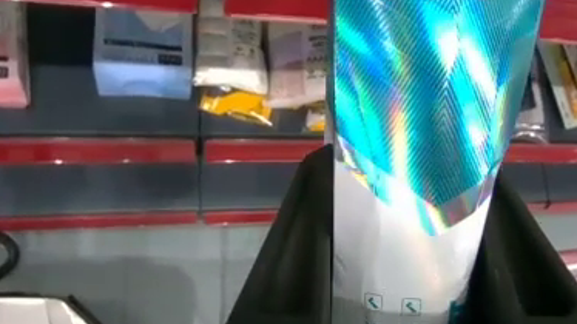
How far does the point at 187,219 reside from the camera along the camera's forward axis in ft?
3.65

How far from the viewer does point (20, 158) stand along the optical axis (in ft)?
2.32

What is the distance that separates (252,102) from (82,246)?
24.70 inches

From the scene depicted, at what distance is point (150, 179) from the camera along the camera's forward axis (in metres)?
1.09

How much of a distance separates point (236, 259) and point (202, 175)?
21.8cm

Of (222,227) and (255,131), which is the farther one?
(222,227)

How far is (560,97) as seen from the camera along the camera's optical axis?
80.6 cm

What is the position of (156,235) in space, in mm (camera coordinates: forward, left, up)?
(1161, 292, -166)

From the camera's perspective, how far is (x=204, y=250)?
1.17 metres

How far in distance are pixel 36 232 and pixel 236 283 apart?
434mm

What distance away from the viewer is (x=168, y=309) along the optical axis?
114.2 cm

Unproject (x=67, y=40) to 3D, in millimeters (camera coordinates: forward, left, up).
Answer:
(720, 294, 161)

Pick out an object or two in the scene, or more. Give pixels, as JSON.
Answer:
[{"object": "teal holographic toothpaste box", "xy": [440, 42]}]

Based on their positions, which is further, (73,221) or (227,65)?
(73,221)

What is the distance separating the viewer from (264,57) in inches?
28.73

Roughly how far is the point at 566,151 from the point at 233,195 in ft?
2.19

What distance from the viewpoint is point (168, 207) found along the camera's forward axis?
109.1 centimetres

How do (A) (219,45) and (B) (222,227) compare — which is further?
(B) (222,227)
